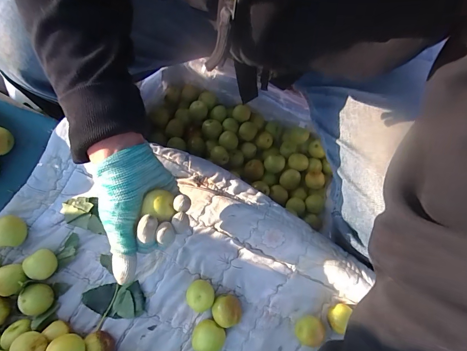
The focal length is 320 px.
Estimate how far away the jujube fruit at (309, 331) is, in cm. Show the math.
Edge pixels: (310, 315), (310, 347)
True size ≈ 3.7 cm
Size in pixels = 347 - 315 = 32 px
Depth = focal length · true size / size in pixels = 320 · 3.7 / 32 = 37.0 cm
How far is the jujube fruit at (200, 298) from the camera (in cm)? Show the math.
Edge pixels: (200, 279), (200, 313)
True size ≈ 3.9 cm
Size in pixels = 313 - 279 = 34 px
Depth = focal length · true size / size in pixels = 320 · 3.9 / 34 = 36.7 cm
